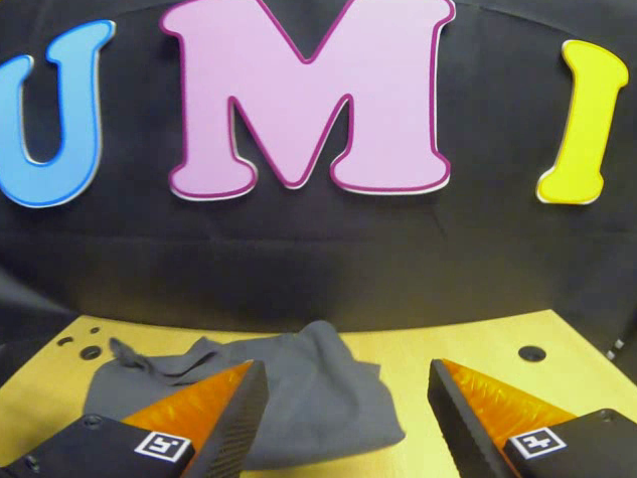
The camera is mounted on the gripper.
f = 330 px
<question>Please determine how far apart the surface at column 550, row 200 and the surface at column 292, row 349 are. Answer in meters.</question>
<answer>about 0.502 m</answer>
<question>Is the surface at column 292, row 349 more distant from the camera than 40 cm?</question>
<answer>yes</answer>
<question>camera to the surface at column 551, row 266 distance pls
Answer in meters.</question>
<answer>about 0.479 m</answer>
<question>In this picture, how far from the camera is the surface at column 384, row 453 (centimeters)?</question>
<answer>about 31.1 cm</answer>
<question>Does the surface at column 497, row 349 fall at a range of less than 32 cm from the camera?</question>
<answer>no</answer>
